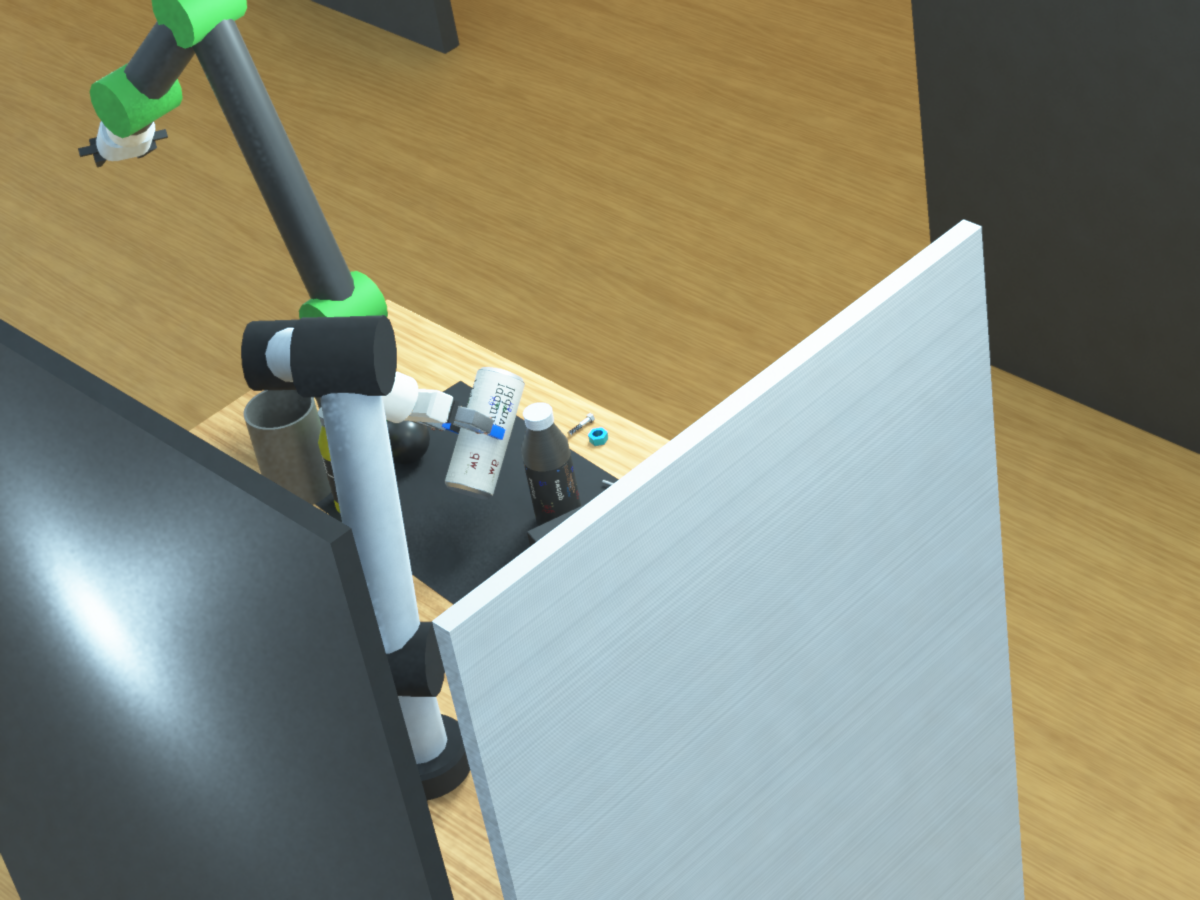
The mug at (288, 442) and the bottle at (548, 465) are 0.30 m apart.
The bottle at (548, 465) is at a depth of 2.60 m.
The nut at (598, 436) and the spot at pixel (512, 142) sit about 2.28 m from each other.
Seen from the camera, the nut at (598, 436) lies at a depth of 2.79 m.
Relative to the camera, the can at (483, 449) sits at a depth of 2.63 m.
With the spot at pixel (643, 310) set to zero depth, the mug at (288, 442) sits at -1.75 m.
